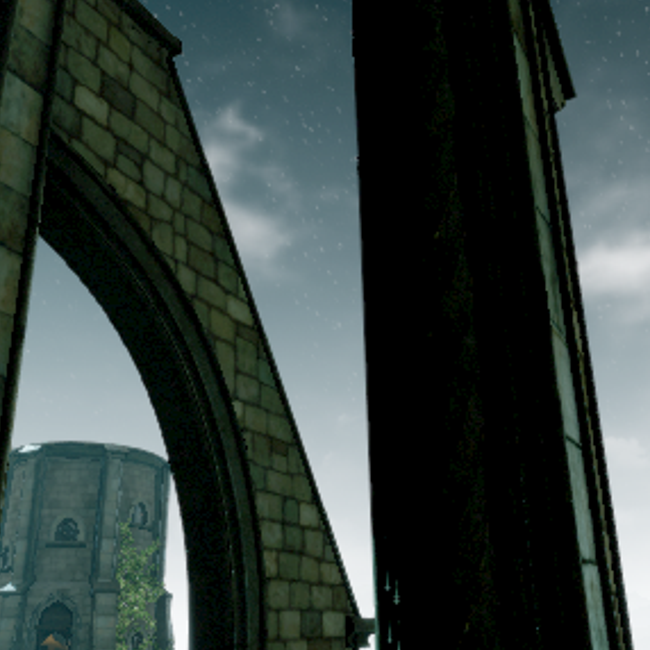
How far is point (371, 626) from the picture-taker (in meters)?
8.53

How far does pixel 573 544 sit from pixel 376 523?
0.77 metres

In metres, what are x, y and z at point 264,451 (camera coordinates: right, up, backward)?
(-0.64, -1.41, -7.80)

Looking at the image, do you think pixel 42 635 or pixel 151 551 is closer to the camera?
pixel 42 635

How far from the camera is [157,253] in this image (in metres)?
7.19

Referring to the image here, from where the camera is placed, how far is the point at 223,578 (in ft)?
23.0

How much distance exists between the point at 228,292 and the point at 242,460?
1832 millimetres

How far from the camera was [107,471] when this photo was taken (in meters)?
29.6

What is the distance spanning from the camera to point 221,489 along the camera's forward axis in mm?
7238

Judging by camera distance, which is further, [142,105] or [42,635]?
[42,635]

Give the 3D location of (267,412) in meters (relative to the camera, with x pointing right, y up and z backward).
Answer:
(-0.63, -1.02, -8.01)

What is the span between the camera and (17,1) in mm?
6387

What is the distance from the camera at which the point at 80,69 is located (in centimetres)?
694

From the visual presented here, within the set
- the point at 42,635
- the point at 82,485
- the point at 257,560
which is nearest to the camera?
the point at 257,560

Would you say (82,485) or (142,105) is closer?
(142,105)

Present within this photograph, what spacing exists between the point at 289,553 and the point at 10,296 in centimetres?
398

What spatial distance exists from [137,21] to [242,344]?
3431 millimetres

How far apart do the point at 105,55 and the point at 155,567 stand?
27138 mm

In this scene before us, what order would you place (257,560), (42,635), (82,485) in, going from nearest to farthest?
(257,560) < (42,635) < (82,485)

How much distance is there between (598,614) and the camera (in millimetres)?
2552

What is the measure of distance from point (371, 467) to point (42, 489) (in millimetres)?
29487

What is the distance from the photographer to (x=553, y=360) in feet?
8.80

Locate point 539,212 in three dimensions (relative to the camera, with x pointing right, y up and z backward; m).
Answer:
(0.94, 0.47, -3.19)
